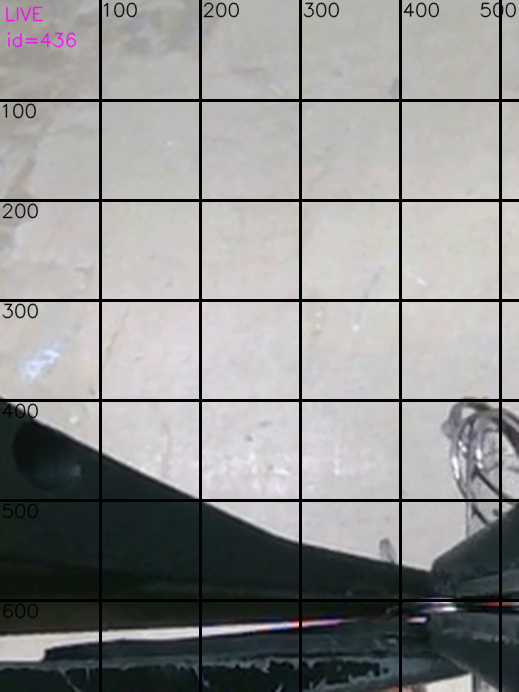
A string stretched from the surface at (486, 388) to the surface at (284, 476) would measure eighty-four millimetres.
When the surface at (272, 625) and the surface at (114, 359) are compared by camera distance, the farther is the surface at (114, 359).
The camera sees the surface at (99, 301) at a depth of four hundred seventy-three millimetres.
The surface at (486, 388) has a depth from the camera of four hundred six millimetres.
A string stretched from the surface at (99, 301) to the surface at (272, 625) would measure three hundred forty-seven millimetres.
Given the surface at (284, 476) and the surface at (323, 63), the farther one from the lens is the surface at (323, 63).
